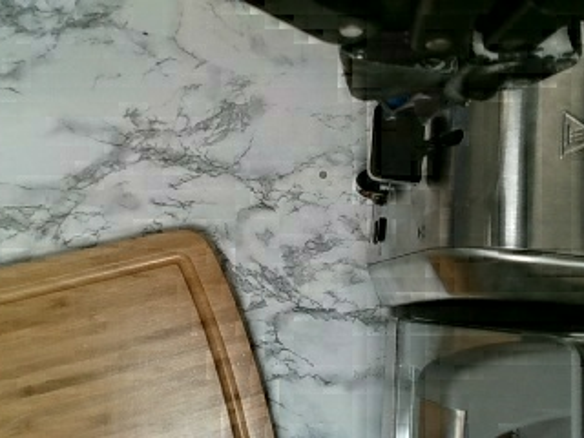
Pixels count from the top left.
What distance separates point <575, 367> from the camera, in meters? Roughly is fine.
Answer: Looks like 0.21 meters.
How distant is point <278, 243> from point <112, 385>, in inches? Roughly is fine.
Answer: Best guess: 6 inches.
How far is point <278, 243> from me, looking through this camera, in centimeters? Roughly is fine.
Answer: It's roughly 42 centimeters from the lens.
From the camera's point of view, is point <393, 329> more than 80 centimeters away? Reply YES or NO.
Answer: NO
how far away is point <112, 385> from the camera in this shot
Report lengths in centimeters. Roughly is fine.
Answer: Somewhere near 38 centimeters.
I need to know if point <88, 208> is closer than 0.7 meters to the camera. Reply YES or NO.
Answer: YES
